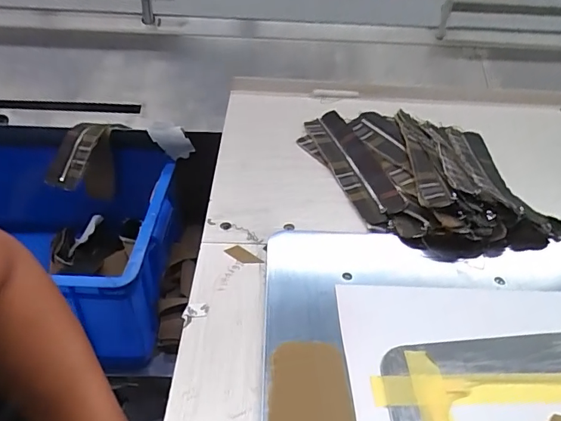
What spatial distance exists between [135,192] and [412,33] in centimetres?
75.2

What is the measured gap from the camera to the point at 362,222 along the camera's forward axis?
0.503m

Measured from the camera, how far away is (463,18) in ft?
3.440

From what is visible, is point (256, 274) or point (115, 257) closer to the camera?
point (256, 274)

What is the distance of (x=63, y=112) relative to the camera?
976 millimetres

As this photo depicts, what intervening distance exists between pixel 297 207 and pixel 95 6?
0.884 metres

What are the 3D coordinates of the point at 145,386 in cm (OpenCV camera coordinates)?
(-21.6, 28.3, 73.0)

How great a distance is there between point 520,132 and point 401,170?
10.32 inches

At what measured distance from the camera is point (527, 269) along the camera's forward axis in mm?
452

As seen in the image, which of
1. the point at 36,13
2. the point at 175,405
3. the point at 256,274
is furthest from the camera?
the point at 36,13

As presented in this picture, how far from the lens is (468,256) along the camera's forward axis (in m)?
0.462

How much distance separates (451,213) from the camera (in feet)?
1.542

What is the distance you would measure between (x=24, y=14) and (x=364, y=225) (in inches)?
41.90

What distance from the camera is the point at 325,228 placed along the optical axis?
1.647 feet

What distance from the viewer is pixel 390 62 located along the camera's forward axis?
1.116 m

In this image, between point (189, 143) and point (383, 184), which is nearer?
point (383, 184)

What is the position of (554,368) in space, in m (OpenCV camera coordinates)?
(0.215, 0.124, 0.354)

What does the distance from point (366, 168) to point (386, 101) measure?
0.235 meters

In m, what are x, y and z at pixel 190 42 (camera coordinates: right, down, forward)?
(-0.203, -0.379, 1.023)

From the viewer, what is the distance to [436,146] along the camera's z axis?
0.593 m

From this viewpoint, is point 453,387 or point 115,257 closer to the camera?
point 453,387

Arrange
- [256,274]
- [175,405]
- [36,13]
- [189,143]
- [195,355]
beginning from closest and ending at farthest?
[175,405], [195,355], [256,274], [189,143], [36,13]
